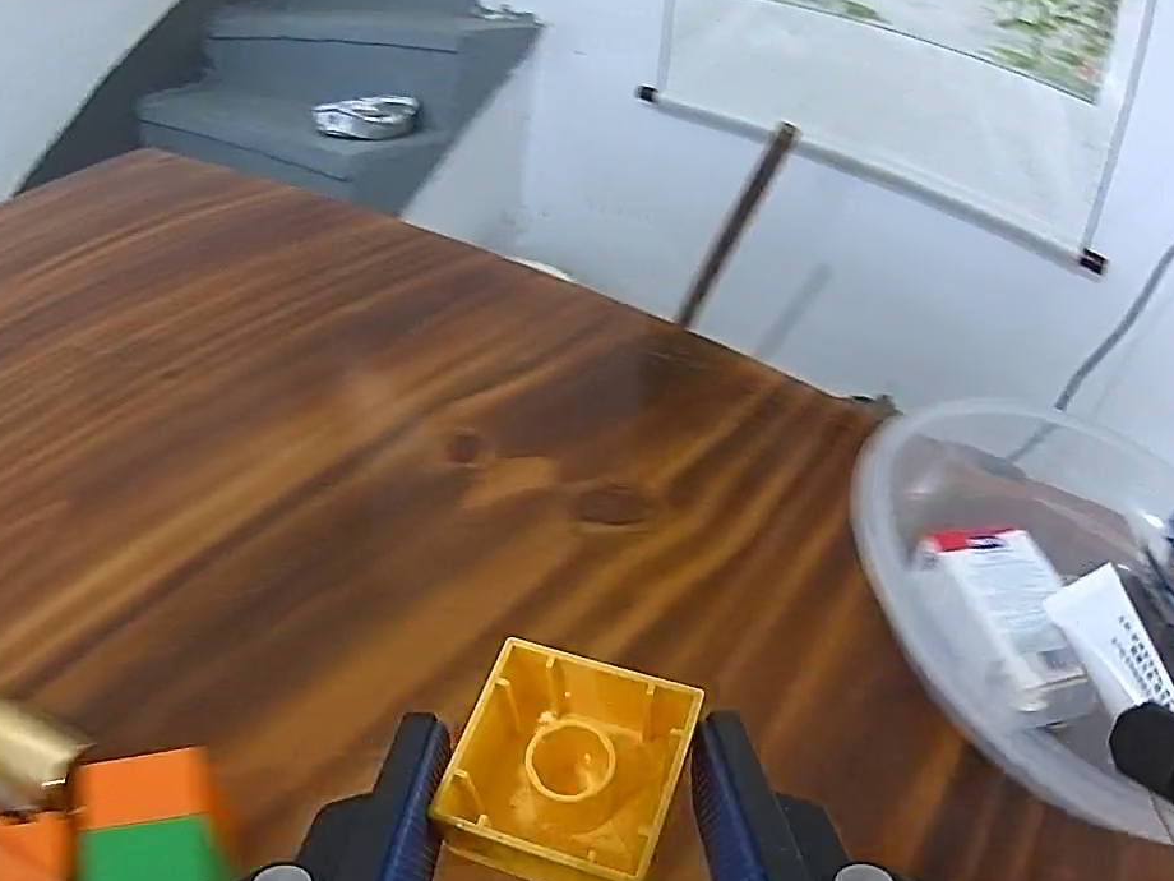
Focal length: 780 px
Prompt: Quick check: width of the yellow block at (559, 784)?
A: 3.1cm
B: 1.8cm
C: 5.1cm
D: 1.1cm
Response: A: 3.1cm

